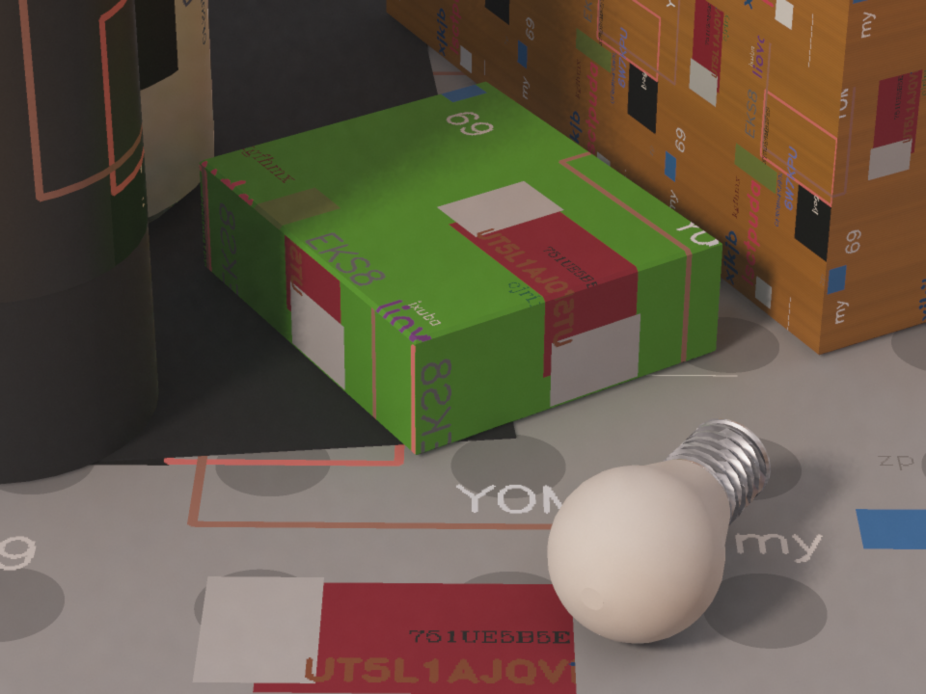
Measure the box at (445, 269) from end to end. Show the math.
Physical span ≈ 8.7 cm
Opposite edges: (266, 319), (670, 207)
Span in the image = √((670 − 266)² + (319 − 207)²) = 419 px
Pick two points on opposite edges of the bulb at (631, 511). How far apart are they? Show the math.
Physical span ≈ 2.8 cm
Opposite edges: (578, 487), (724, 554)
Span in the image = √((724 − 578)² + (554 − 487)²) = 161 px
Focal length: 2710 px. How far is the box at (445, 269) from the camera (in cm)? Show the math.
Distance from the camera = focal length × physical span / span in the image = 2710 × 8.7 / 419 = 56.3 cm
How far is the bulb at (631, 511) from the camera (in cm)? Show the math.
Distance from the camera = focal length × physical span / span in the image = 2710 × 2.8 / 161 = 47.1 cm
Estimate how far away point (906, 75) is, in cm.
53.4
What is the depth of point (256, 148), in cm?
57.9
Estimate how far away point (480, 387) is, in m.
0.53
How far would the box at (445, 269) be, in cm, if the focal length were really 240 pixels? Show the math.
Distance from the camera = focal length × physical span / span in the image = 240 × 8.7 / 419 = 5.0 cm
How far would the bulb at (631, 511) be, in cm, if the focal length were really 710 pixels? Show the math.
Distance from the camera = focal length × physical span / span in the image = 710 × 2.8 / 161 = 12.3 cm
